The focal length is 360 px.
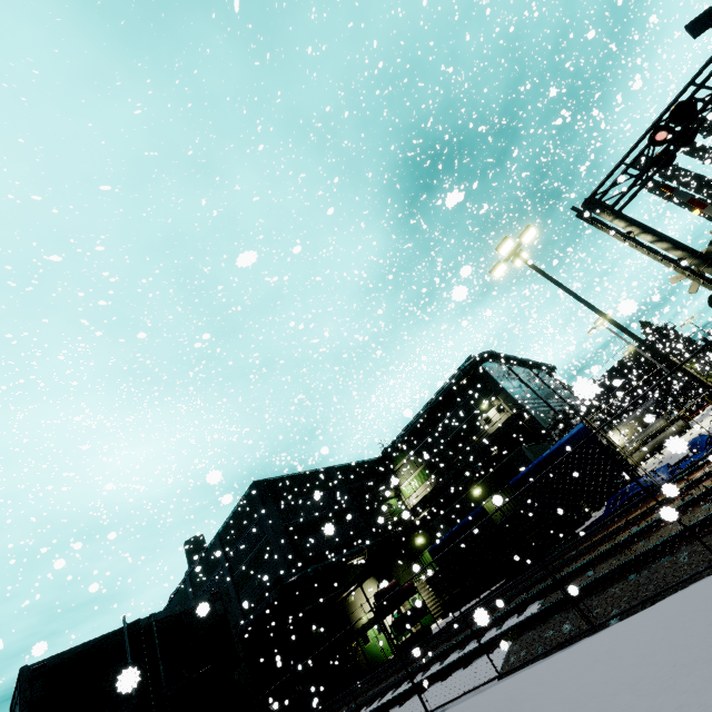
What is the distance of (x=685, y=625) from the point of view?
13.5ft

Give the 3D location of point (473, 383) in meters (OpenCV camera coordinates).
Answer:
(11.23, 2.61, 34.06)

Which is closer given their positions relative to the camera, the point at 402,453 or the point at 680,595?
the point at 680,595

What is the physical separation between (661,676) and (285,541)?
2688cm

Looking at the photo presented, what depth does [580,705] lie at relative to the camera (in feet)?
13.8

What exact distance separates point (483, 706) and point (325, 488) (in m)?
28.7

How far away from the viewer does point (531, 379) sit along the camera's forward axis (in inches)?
1652

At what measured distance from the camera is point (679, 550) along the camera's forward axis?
231 inches

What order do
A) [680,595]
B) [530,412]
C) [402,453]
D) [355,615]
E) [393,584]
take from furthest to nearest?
[402,453] → [530,412] → [355,615] → [393,584] → [680,595]

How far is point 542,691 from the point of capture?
5.01 metres

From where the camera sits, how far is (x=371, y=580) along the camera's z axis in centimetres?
2864

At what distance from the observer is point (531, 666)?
237 inches

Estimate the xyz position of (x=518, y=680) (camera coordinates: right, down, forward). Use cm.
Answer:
(267, 532, 584)

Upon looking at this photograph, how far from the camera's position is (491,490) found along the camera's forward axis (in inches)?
953

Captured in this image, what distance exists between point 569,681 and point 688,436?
29221mm

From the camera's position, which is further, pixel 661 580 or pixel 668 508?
pixel 661 580

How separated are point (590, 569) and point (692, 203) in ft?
44.0

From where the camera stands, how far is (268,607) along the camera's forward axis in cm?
2420

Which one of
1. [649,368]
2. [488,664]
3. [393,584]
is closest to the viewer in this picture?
[488,664]

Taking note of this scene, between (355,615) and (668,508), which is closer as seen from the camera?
(668,508)

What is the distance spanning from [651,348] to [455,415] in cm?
2388

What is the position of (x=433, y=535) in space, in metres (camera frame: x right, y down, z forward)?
(5.83, 13.55, 26.84)

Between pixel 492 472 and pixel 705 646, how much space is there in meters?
21.7
